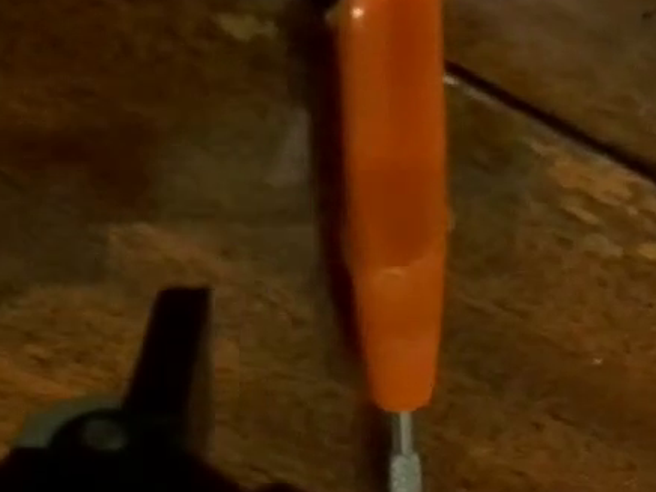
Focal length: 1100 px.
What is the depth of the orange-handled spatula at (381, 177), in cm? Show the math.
Actual size ≈ 1.8 cm
Opposite edges: (338, 179), (448, 175)
Size in the image = √((448 − 338)² + (179 − 175)²) = 110 px
Distance from the camera = focal length × actual size ÷ size in the image = 1100 × 1.8 ÷ 110 = 18.0 cm
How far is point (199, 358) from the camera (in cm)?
13.6
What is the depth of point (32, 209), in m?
0.18
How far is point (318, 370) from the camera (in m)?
0.20
